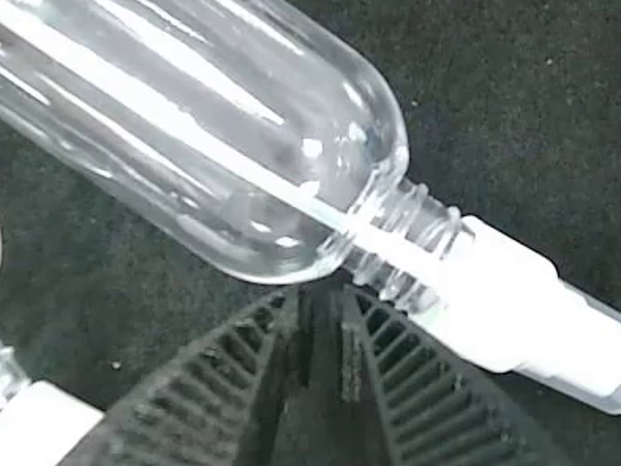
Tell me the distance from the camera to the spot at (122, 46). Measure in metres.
0.134 m
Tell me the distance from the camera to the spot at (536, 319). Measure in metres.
0.135 m
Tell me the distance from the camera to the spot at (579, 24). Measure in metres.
0.146 m
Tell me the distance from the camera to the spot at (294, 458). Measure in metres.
0.151 m
